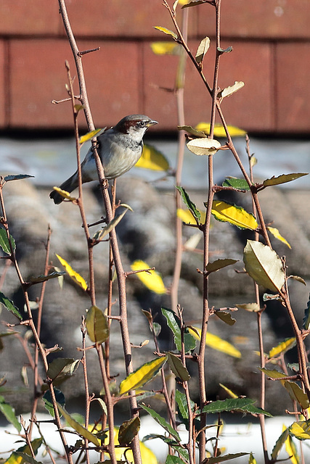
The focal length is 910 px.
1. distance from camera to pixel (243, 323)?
1.28 m
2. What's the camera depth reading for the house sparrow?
1.11 m
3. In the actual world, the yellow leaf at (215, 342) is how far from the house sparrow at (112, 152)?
0.33 m
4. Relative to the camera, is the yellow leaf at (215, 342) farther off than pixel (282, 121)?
no
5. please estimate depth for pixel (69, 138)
1.65 m
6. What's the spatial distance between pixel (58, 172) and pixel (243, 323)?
0.50 m
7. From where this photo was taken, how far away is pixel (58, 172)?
1.61 m
